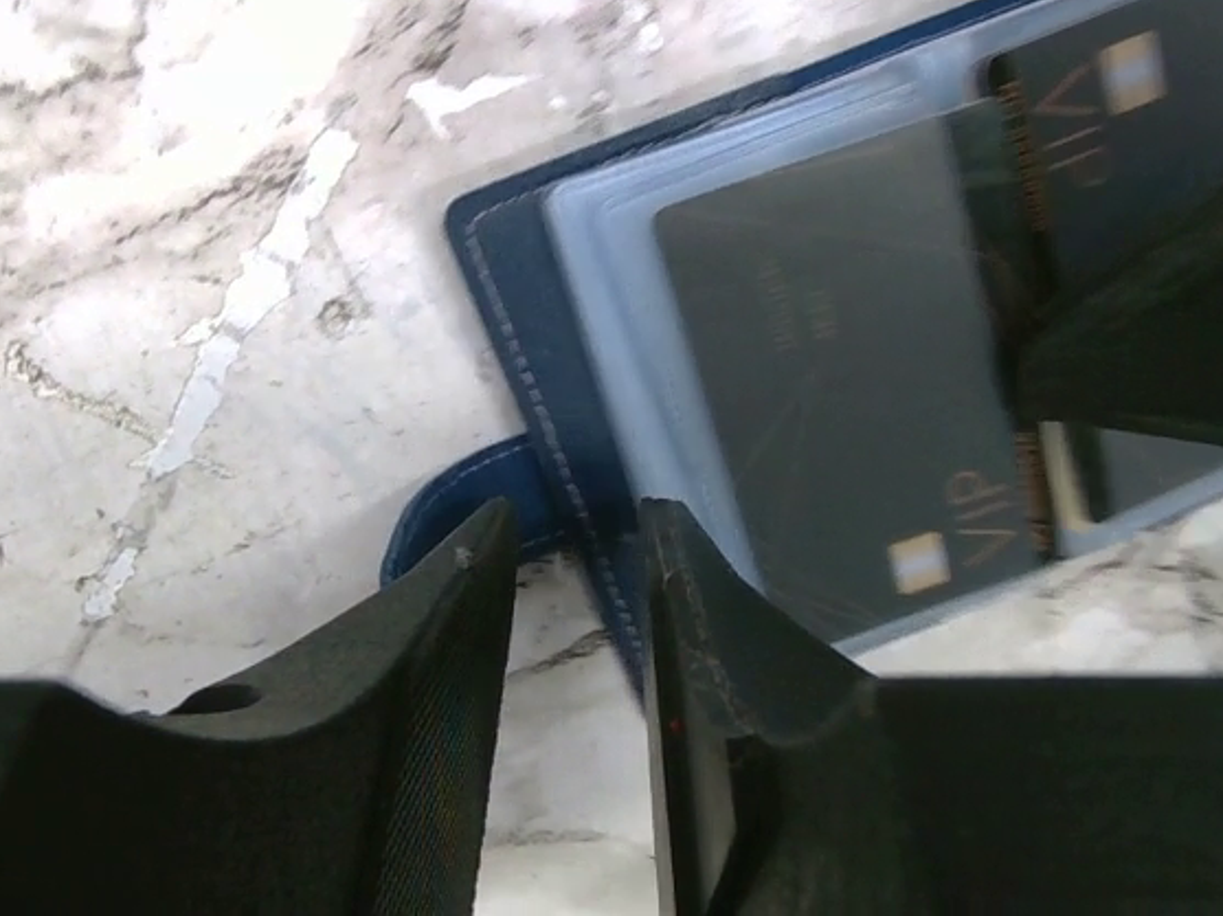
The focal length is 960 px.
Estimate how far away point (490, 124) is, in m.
0.153
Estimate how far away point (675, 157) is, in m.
0.149
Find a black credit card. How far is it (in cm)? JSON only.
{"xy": [817, 255], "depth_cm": 15.1}
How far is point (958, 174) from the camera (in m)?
0.152
